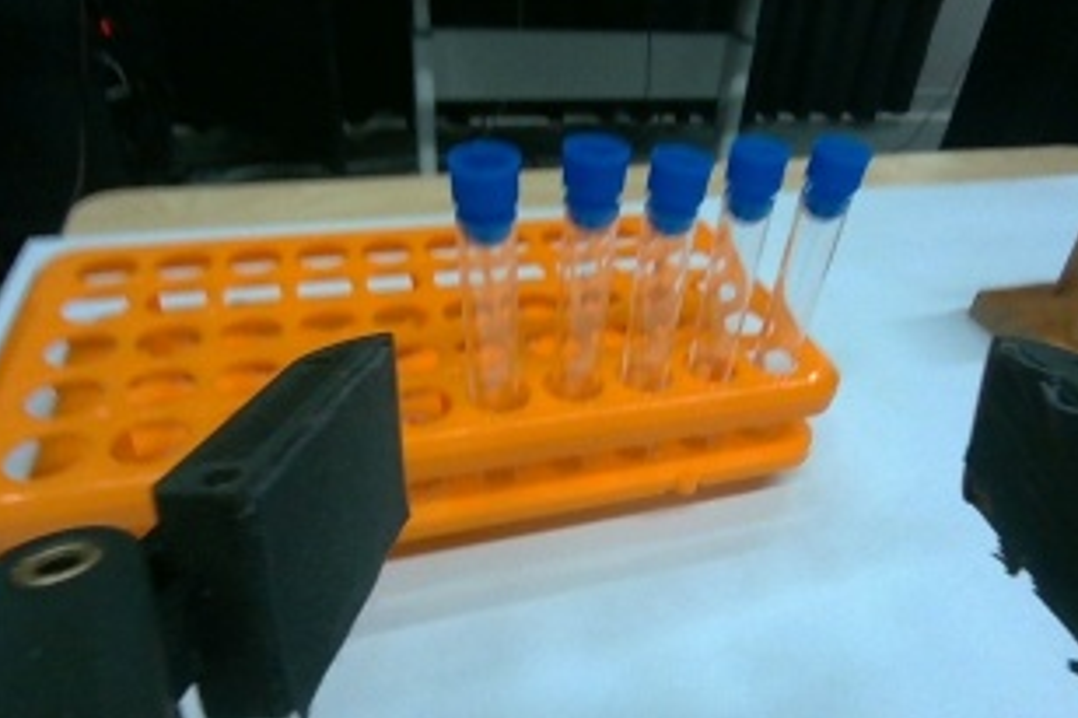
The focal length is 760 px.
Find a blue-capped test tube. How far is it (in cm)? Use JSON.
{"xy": [484, 162], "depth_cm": 16.9}
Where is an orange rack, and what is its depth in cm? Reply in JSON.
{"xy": [159, 327], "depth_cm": 23.1}
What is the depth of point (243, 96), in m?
1.673
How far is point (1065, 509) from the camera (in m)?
0.077
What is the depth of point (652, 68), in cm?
183.2
